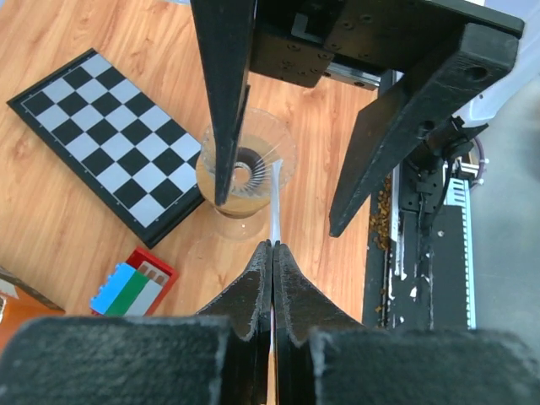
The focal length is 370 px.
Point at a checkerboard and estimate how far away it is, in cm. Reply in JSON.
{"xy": [114, 137], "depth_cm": 54.2}
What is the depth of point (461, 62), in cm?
12.4
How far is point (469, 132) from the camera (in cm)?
48.6
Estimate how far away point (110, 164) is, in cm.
52.5
